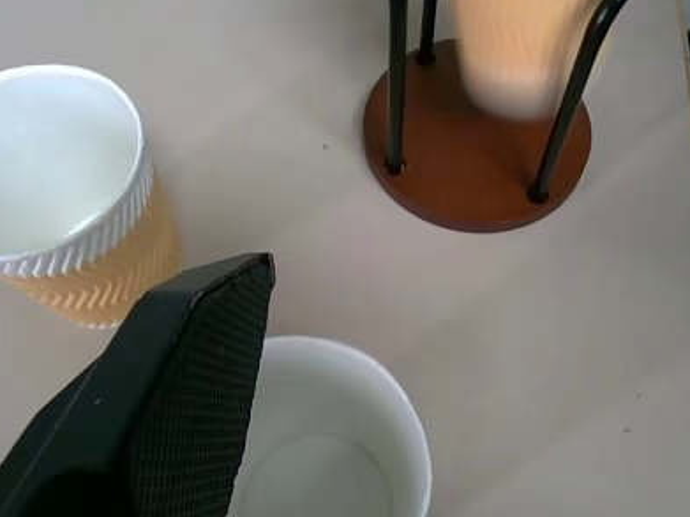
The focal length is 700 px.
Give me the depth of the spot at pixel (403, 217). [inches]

I'd estimate 12 inches.

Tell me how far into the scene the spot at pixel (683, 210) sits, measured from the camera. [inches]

12 inches, roughly.

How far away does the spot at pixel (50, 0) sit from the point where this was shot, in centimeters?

Roughly 37 centimeters from the viewpoint.

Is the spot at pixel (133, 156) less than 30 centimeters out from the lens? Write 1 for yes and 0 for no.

1

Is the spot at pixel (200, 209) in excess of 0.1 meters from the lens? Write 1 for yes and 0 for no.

1

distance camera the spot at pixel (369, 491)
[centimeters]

The depth is 25 centimeters.

